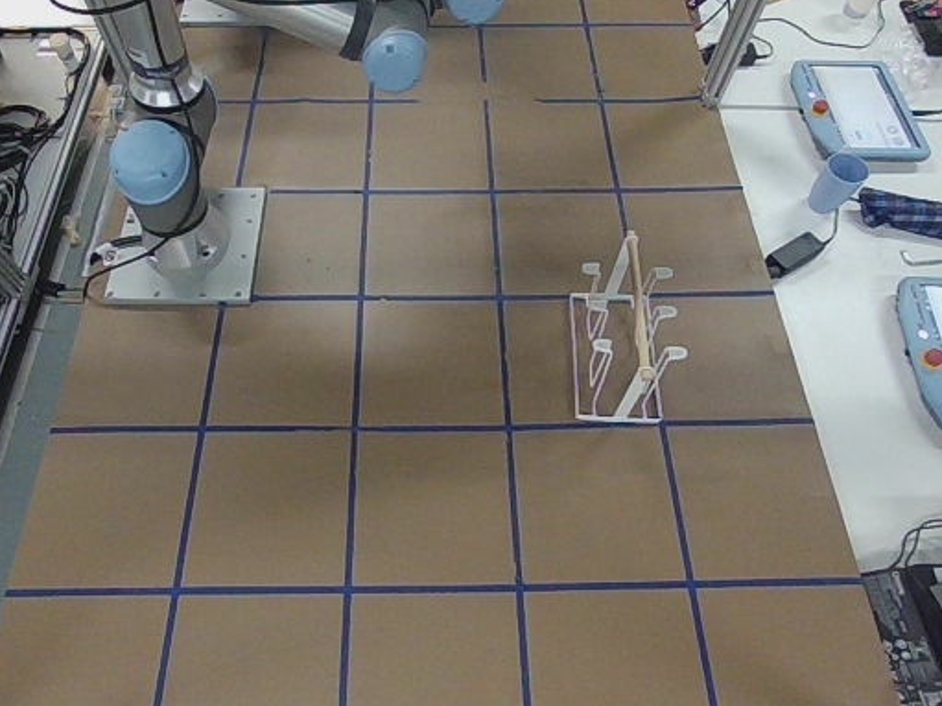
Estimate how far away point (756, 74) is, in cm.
156.8
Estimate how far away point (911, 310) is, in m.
1.21
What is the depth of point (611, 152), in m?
1.34
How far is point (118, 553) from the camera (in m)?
0.97
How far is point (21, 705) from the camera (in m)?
0.88
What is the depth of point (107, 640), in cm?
91.4
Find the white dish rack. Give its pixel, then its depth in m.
(622, 365), 1.107 m
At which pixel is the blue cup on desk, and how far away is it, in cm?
(841, 176), 130.2 cm
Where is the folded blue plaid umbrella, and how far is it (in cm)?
(935, 218), 130.7 cm
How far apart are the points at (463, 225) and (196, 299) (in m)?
0.49
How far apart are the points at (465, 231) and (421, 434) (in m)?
0.40
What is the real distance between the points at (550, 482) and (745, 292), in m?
0.50
